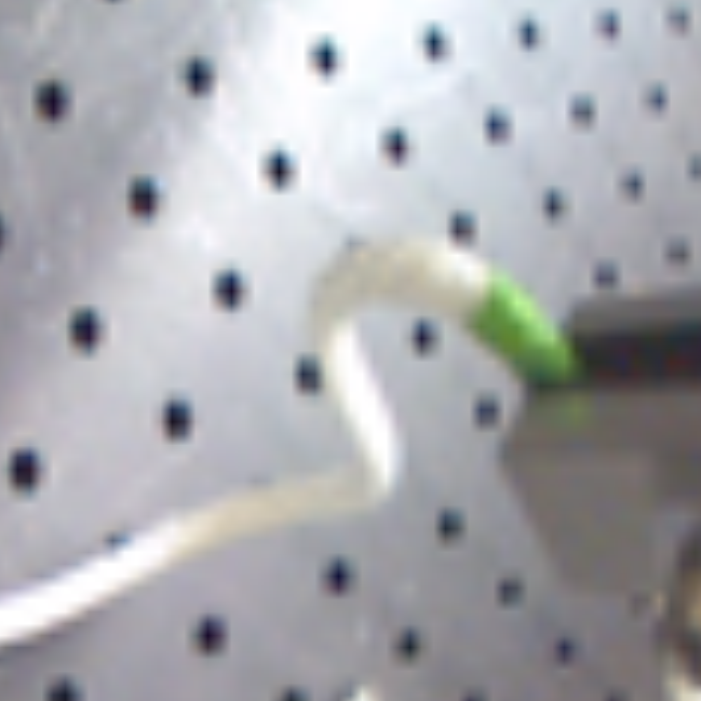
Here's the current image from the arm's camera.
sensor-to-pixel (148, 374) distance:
25 cm
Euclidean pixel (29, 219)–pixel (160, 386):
4 cm
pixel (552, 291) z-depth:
33 cm
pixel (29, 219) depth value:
24 cm
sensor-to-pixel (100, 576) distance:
23 cm
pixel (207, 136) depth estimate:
26 cm
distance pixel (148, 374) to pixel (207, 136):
4 cm
